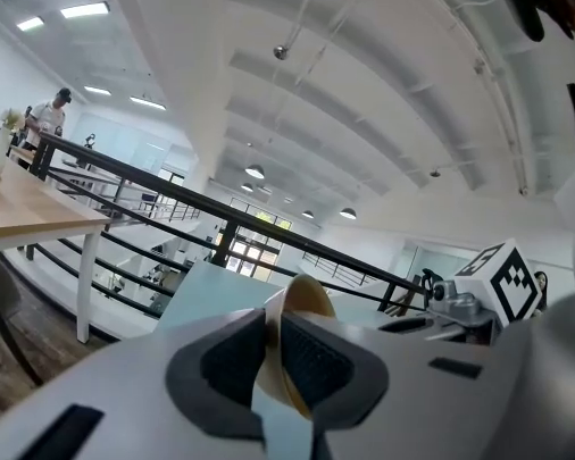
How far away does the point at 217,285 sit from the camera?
0.51 metres

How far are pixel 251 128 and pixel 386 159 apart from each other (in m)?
3.96

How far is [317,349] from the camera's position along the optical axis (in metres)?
0.07

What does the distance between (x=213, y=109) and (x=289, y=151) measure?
8.454 ft

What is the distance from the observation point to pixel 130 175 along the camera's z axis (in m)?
0.67

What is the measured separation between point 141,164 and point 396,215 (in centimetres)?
811.7

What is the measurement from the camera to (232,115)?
424.7 centimetres

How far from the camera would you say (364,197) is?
242.20 inches

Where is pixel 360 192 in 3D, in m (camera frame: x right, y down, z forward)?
(2.684, -1.360, 5.995)

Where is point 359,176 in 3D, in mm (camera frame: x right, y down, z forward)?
(2356, -1723, 5272)

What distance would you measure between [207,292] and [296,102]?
170.03 inches

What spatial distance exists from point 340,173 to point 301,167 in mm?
1308

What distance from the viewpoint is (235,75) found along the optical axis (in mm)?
2920

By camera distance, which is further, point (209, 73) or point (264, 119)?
point (264, 119)

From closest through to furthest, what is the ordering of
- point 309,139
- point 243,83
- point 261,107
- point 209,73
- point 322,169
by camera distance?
point 209,73 → point 243,83 → point 261,107 → point 309,139 → point 322,169

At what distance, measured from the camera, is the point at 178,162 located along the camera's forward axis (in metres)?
4.88

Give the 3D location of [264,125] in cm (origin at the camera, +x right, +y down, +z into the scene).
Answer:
(-62.6, -298.4, 440.0)

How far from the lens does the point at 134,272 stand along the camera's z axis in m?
2.59

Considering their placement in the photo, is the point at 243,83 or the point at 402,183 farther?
the point at 402,183

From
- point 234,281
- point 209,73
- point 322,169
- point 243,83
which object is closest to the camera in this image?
point 234,281

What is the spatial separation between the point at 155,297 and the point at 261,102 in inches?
214.98

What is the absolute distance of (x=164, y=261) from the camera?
0.79 meters

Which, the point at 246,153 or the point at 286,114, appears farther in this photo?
the point at 246,153
